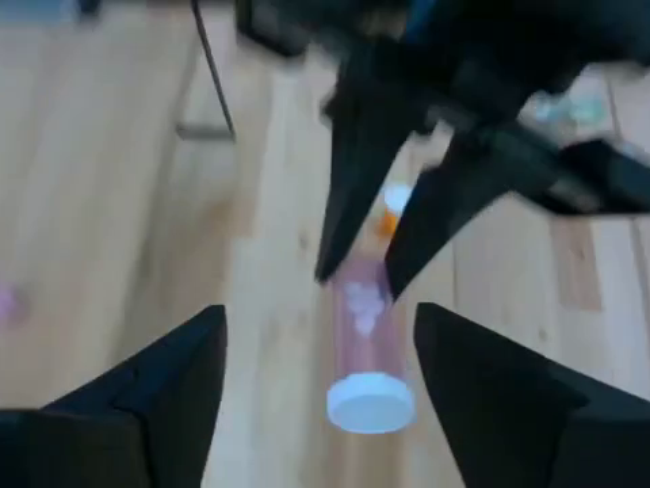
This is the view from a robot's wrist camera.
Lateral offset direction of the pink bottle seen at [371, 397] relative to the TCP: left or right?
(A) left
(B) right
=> B
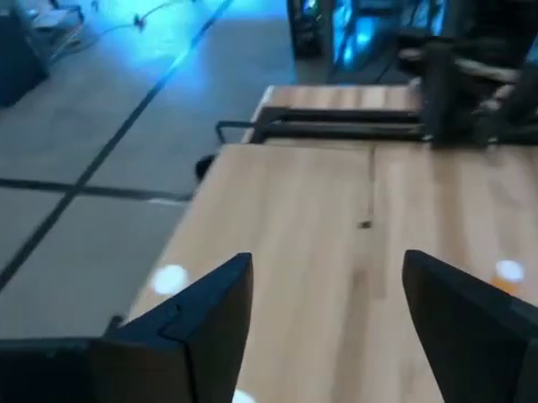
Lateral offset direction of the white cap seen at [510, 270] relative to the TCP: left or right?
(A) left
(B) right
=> B
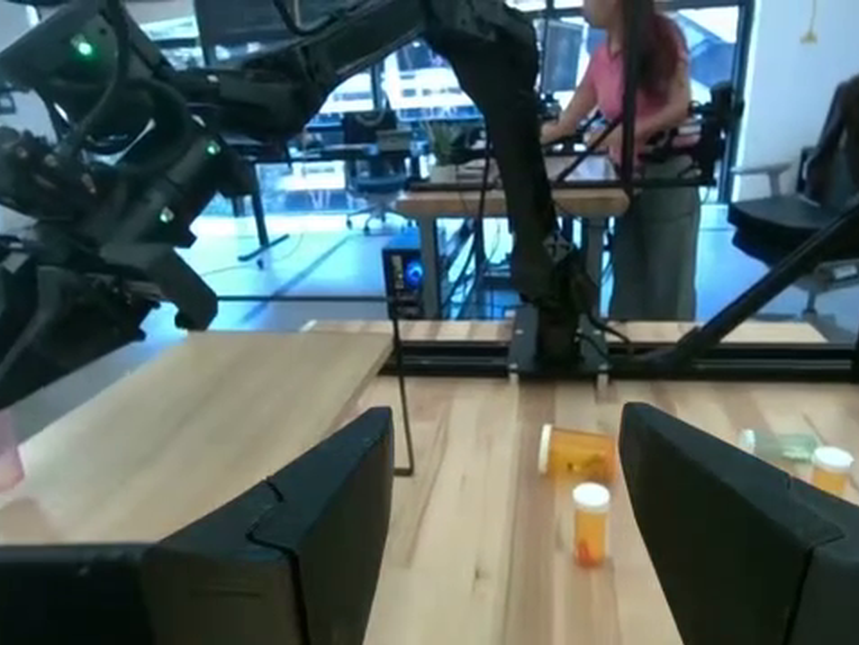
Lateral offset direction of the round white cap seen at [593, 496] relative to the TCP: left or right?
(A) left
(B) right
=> B
